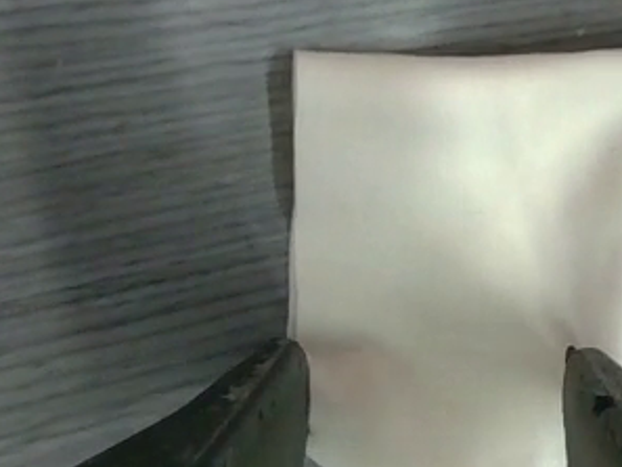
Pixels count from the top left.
Range to the point at (x=93, y=97), in m?
The point at (x=93, y=97) sits about 0.133 m away.

Checking: how far is the point at (x=42, y=344) from my camera right now, in m?
Around 0.141 m.

Give the 3D distance separating the point at (x=499, y=189) and the point at (x=260, y=285). Measure in m.
About 0.041 m, straight-line.

What is the direct line distance between the point at (x=42, y=344) and the point at (x=120, y=153), in m?
My estimate is 0.031 m.

Please tell me the depth of the point at (x=120, y=153) as seen from the camera. Measure in m.
Approximately 0.136 m.

